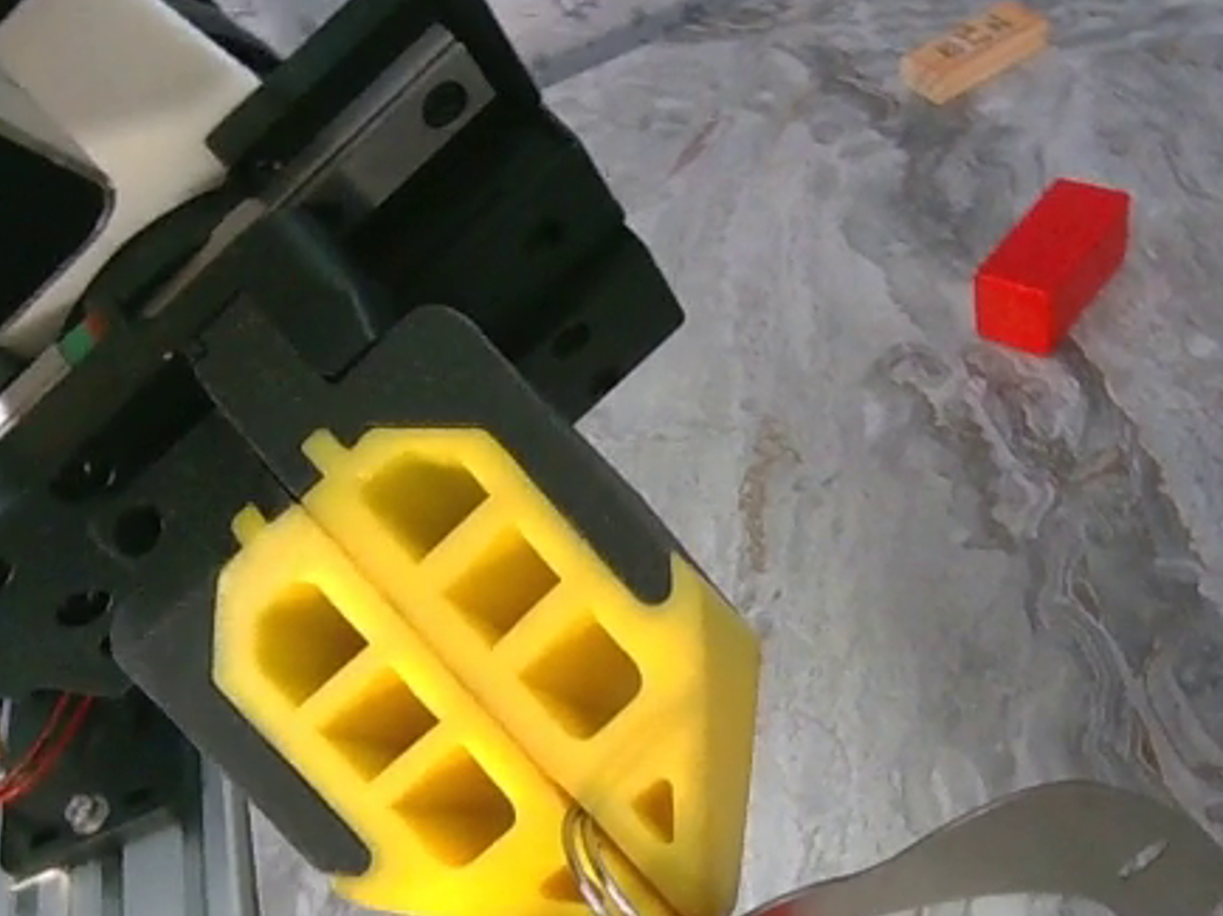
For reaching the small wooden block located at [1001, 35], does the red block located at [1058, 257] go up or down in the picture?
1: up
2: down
1

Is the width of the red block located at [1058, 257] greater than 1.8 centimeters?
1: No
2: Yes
2

